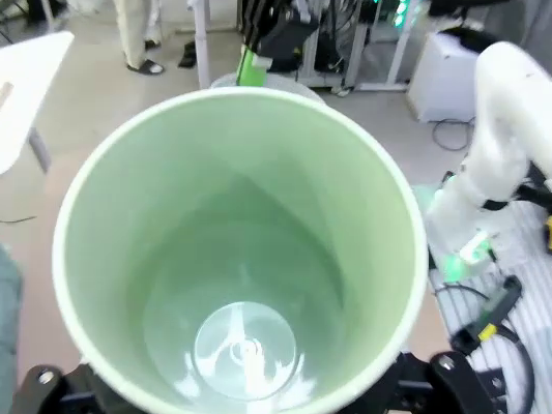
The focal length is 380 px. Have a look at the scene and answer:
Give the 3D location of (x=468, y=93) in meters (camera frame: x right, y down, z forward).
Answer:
(1.156, -0.674, 1.980)

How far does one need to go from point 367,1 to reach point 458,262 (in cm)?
158.5

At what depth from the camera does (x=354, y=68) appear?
6.866 ft

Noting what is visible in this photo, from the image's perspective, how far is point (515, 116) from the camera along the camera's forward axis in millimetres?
467

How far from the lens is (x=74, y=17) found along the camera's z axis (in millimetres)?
2838

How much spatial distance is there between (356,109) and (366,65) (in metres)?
0.515

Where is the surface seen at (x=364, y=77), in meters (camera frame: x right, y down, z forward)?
(0.592, -0.869, 2.371)

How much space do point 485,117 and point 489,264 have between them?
31.7 centimetres

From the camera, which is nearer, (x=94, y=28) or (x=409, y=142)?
(x=409, y=142)

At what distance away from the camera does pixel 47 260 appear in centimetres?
49.4

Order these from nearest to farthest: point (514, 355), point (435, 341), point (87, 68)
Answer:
point (435, 341), point (514, 355), point (87, 68)

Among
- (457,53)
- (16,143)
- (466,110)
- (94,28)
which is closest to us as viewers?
(16,143)

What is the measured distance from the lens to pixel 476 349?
1.942ft

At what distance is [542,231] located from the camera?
0.760m

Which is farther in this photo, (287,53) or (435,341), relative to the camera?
(435,341)

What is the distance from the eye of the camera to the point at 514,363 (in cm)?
57.3

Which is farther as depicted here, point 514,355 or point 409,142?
point 409,142

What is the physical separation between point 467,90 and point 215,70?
1612mm

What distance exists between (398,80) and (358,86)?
12.18 inches

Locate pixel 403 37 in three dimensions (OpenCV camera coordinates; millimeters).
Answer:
(780, -1027, 2042)

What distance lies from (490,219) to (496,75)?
0.276 m

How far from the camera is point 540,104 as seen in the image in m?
0.422

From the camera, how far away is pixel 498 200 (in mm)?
580
